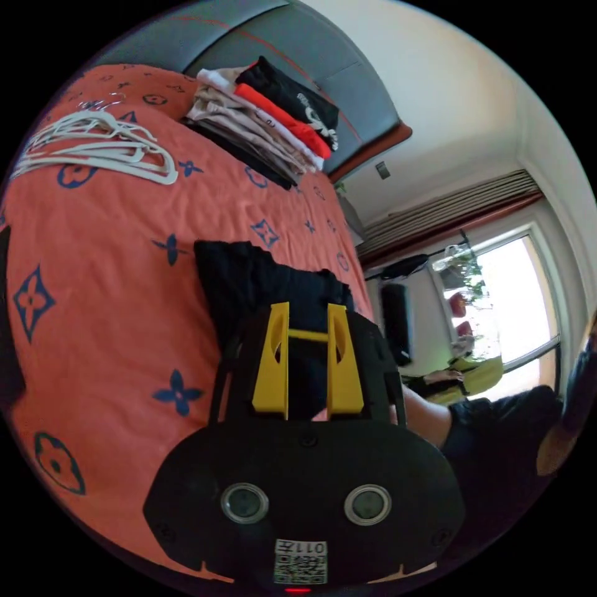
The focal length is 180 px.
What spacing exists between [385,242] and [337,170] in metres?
0.928

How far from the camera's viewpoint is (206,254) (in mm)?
195

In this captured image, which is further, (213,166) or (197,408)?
(213,166)

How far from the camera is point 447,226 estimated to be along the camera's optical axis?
1.194 metres

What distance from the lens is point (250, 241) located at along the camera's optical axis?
26.6 centimetres

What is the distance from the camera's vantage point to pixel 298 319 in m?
0.306

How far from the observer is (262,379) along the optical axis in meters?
0.072

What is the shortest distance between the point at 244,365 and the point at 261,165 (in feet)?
1.643

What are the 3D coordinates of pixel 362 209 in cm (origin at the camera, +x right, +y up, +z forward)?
(60.5, 92.4, 151.1)

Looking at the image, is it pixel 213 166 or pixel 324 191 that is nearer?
pixel 213 166

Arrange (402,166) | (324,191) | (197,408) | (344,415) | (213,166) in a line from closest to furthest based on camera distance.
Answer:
1. (344,415)
2. (197,408)
3. (213,166)
4. (324,191)
5. (402,166)

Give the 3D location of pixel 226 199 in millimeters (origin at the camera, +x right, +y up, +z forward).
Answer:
(-134, 189, 268)

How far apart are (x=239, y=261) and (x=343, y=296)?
0.295 meters

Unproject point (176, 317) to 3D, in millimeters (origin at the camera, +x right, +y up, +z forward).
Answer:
(-134, -15, 162)

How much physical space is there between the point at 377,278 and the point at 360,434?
1.482 meters

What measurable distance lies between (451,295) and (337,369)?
185.1 cm

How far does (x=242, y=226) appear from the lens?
283mm

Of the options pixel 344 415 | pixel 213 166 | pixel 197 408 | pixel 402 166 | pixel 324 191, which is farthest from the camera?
pixel 402 166

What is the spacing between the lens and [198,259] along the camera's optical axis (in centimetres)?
19.1

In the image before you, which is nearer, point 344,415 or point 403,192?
point 344,415

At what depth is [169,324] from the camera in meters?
0.153

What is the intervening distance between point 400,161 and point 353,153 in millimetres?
619

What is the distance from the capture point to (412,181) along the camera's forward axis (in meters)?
1.191
